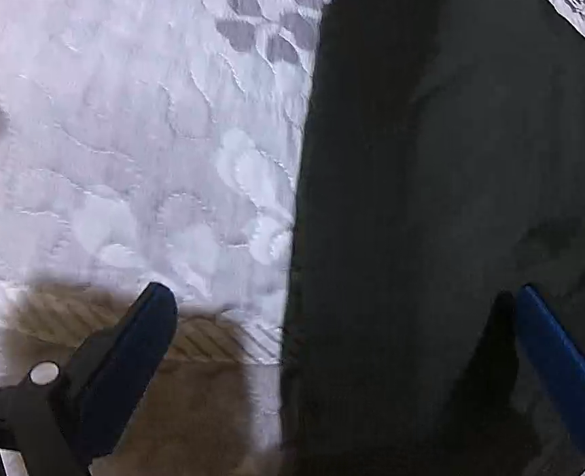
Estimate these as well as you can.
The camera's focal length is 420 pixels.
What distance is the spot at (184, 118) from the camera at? Roughly 6.1 inches.
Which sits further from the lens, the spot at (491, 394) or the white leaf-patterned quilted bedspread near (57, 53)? The white leaf-patterned quilted bedspread near (57, 53).
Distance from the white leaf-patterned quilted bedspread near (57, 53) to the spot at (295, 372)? Roughly 6.1 inches.
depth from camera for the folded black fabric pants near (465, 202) Roughly 4.8 inches.
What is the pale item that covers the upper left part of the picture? It is a quilted bedspread with a leaf-like pattern.
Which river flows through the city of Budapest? The Danube
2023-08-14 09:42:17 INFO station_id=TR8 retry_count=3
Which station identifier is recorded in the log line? The recorded station identifier is TR8.
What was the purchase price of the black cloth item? The price of the black cloth item cannot be determined from the photo.
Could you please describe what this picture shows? The picture shows a piece of black fabric lying on a pale, patterned quilted bedspread, with parts of a dark gripper visible at the lower left and right edges.
